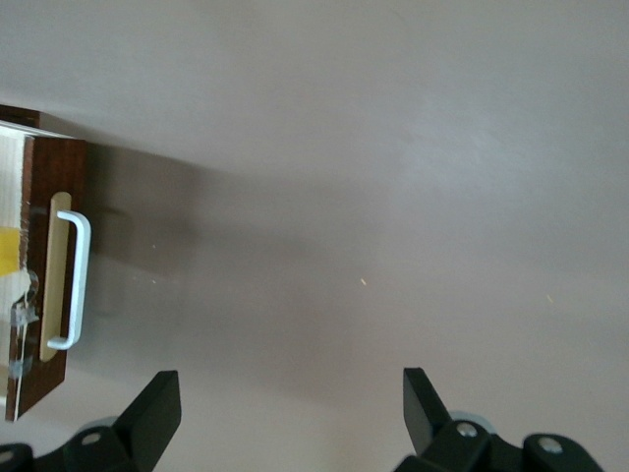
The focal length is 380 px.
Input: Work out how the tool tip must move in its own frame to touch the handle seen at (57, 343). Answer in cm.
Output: left: 29.3 centimetres; down: 9.8 centimetres; forward: 27.4 centimetres
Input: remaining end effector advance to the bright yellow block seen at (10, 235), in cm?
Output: 27.7 centimetres
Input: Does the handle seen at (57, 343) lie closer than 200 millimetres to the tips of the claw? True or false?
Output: false
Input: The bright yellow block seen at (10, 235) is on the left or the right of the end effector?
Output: left
